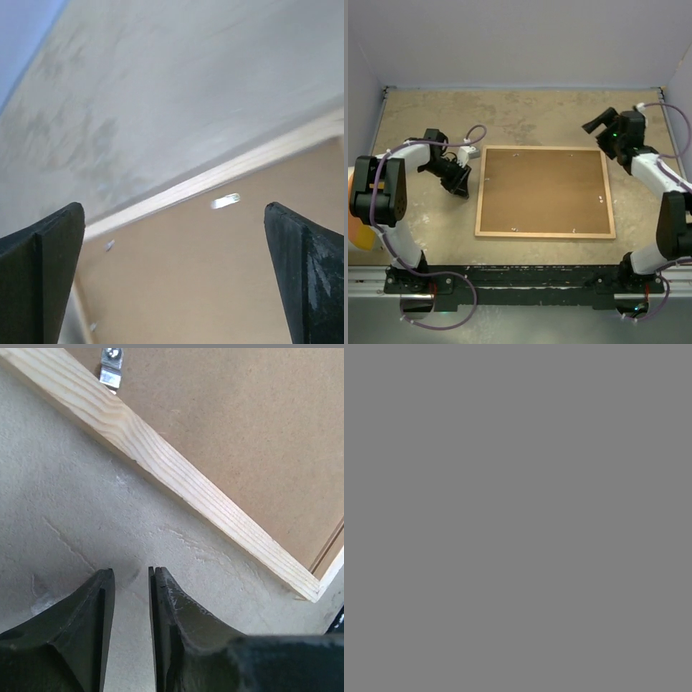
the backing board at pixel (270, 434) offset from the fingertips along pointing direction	6.0 centimetres
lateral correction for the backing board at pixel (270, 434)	right
